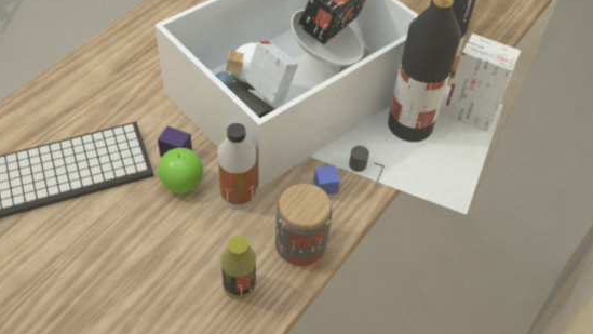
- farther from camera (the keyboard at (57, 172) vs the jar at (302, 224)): The keyboard.
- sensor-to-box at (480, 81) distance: 124.1 centimeters.
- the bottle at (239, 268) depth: 100.9 centimeters.
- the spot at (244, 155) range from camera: 108.4 centimeters.
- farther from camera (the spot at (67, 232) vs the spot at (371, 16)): The spot at (371, 16).
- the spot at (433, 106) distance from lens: 122.7 centimeters.
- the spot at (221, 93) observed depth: 112.9 centimeters.
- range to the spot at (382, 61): 121.2 centimeters.
